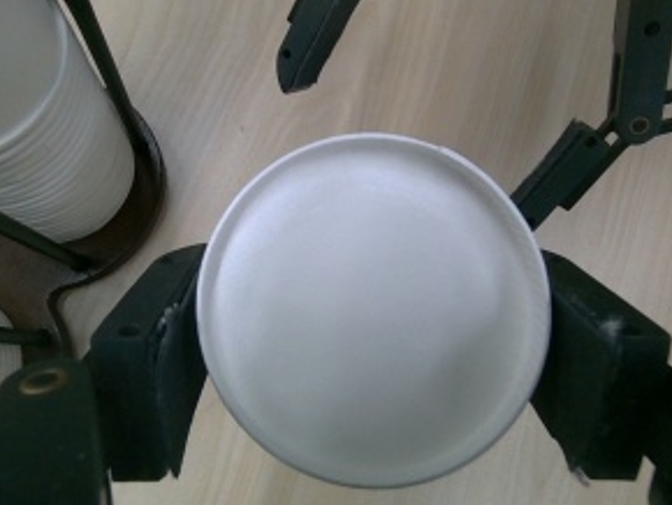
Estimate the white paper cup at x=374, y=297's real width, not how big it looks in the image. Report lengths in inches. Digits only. 2.3
